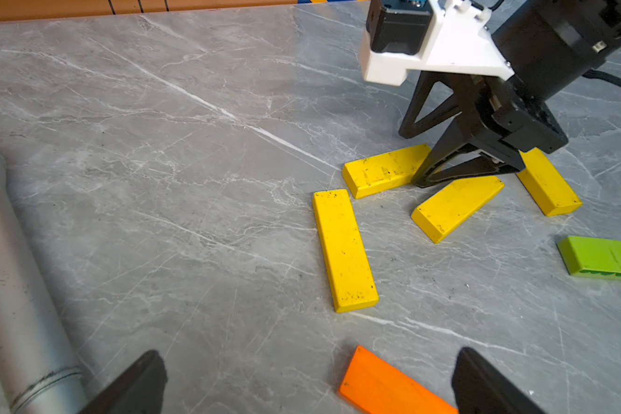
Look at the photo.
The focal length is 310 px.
Looking at the image, does the orange block near 387,396 sit to the right of the end effector?
Yes.

Along the gripper's pointing direction, would the orange block near 387,396 lie beyond a 2.7 centimeters advance?
Yes.

left/right distance from the fingertips to the green block near 598,258
Answer in a sentence.
The side offset from the fingertips to the green block near 598,258 works out to 23.3 centimeters right.

How far forward along the gripper's axis does the green block near 598,258 sit relative to the gripper's fingertips? Answer in a sentence.
Along the gripper's pointing direction, the green block near 598,258 lies ahead of the fingertips by 14.0 centimeters.

